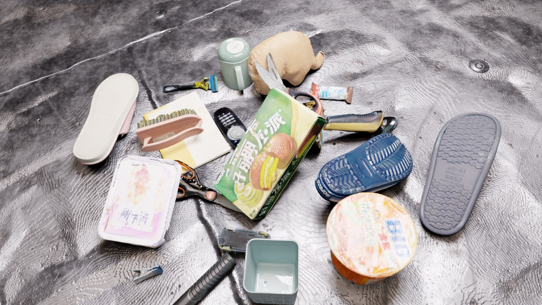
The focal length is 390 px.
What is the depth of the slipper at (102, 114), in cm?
92.8
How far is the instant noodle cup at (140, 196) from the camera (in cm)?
78.4
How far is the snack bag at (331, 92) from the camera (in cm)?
94.8
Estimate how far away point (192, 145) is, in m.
0.913
